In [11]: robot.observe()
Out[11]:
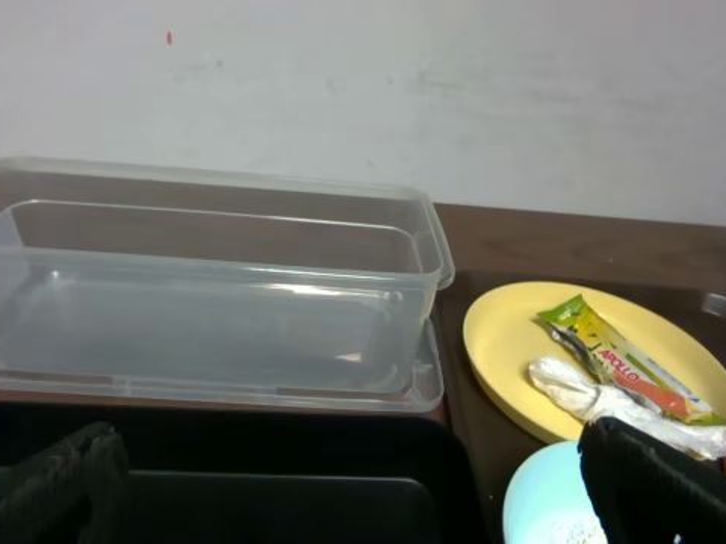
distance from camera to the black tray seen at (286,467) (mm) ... 268
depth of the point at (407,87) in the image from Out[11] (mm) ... 545
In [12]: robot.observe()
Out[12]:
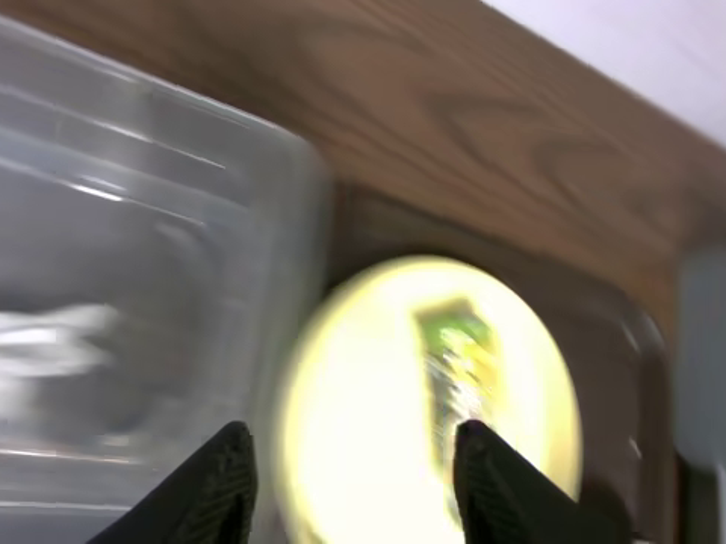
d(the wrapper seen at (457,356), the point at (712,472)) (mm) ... 212
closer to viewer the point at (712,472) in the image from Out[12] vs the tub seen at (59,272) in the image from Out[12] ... tub seen at (59,272) in the image from Out[12]
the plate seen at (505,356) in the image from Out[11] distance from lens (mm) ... 367
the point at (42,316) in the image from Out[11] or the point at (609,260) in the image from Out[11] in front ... point at (42,316) in the image from Out[11]
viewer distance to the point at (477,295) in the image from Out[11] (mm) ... 434
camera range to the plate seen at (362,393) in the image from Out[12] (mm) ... 259
